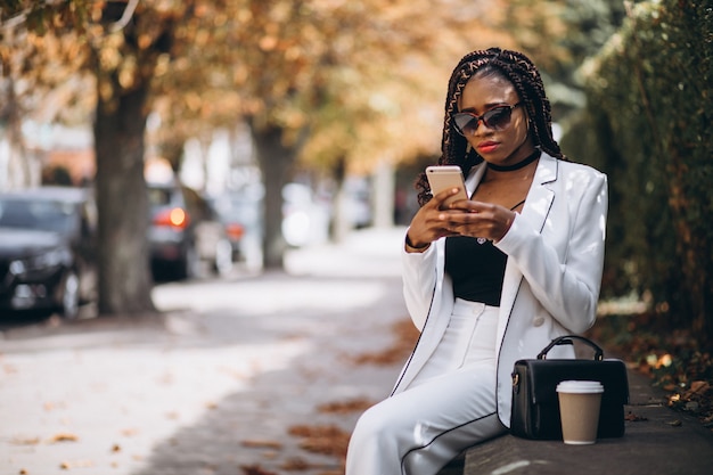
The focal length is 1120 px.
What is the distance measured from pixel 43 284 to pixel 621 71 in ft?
27.6

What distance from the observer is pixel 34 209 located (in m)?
16.2

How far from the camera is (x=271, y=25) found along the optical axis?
13.7m

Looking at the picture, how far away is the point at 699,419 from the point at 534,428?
956mm

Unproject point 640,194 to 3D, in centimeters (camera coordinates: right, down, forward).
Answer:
(252, -38, 992)

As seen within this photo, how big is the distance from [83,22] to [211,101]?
10.2 metres

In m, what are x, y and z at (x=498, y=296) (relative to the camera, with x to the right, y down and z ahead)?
(0.50, 0.21, 3.93)

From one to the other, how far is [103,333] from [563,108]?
63.0ft

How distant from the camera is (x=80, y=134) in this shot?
205ft

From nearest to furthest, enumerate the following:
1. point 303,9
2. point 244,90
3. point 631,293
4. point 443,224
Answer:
point 443,224, point 631,293, point 303,9, point 244,90

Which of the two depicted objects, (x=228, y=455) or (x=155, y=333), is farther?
(x=155, y=333)

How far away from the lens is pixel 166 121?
56.3 feet

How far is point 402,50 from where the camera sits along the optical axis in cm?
1773

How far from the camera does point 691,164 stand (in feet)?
21.2

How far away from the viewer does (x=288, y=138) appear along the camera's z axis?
83.9 feet

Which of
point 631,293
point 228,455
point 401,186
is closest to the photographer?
point 228,455

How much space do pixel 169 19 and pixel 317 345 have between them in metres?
4.29

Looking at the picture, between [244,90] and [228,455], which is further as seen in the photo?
[244,90]

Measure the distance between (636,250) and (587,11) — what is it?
17800 mm

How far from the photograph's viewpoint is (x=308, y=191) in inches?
2105

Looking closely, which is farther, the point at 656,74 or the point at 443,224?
the point at 656,74

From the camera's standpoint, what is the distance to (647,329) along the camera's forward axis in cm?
905

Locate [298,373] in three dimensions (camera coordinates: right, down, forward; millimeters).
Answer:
(-542, 1276, 10523)
